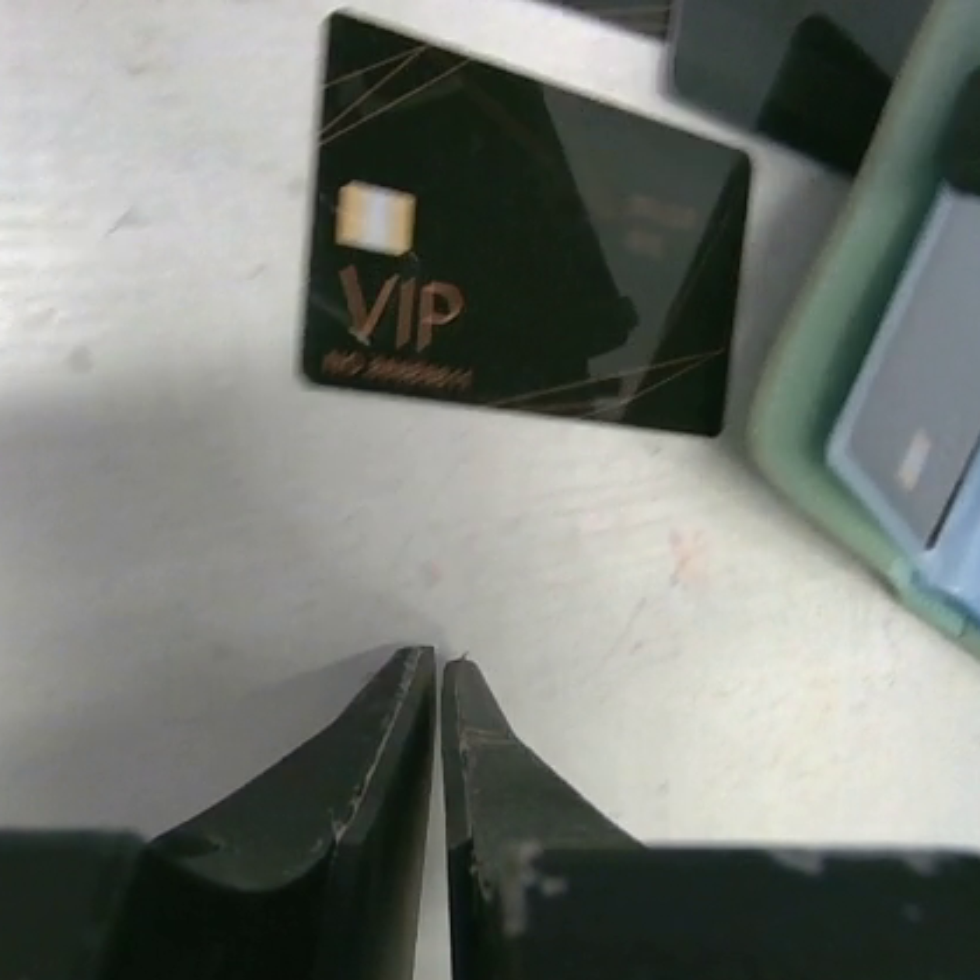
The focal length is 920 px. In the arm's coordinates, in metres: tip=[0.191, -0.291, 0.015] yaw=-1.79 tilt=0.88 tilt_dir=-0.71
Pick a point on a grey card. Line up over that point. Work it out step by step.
Grey card: at (939, 353)
Spot straight below the gripper: (423, 670)
Gap right in the picture ≈ 0.098 m
Gap up in the picture ≈ 0.056 m
Picture right, in the arm's axes = (cos(yaw), sin(yaw)) = (cos(-1.79), sin(-1.79)) = (-0.217, -0.976)
Picture up, in the arm's axes = (-sin(yaw), cos(yaw)) = (0.976, -0.217)
Move = gap right × picture right + gap up × picture up = 0.098 × (-0.217, -0.976) + 0.056 × (0.976, -0.217) = (0.033, -0.108) m
Target = tip + move = (0.191, -0.291) + (0.033, -0.108) = (0.224, -0.399) m
Length of the move = √(0.033² + (-0.108)²) = 0.113 m
Lined up to begin with (within 0.02 m)? 0.113 ≥ 0.02, so no
